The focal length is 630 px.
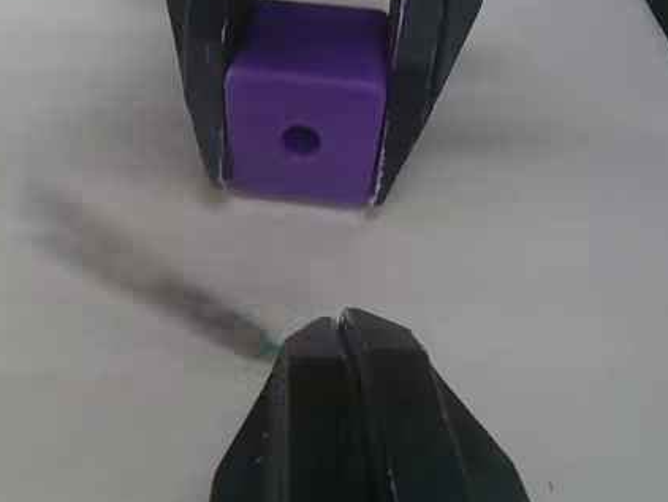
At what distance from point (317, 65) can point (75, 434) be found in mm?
78

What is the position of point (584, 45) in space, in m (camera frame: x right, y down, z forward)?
(0.068, -0.056, 0.176)

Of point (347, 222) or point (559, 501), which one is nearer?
point (559, 501)

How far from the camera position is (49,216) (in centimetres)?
12.8

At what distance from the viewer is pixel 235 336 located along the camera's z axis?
115 mm

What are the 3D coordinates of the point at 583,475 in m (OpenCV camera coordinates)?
(0.041, 0.038, 0.105)

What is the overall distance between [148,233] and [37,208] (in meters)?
0.026

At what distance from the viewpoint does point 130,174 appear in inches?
5.36

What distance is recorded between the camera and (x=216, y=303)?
11.9 cm

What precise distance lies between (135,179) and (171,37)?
0.051 meters

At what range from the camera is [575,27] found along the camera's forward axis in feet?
0.591

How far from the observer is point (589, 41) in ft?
0.580

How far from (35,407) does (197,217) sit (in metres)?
0.049

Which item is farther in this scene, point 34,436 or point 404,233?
point 404,233

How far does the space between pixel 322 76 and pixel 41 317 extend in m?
0.069

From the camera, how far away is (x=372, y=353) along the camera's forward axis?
0.077 metres

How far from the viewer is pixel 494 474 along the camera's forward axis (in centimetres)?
6.5

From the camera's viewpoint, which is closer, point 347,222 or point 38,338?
point 38,338

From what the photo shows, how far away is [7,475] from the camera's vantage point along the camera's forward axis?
9.7 cm

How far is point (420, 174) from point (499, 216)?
20 millimetres

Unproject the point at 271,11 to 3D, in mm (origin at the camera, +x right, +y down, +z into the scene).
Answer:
(-13, -49, 129)
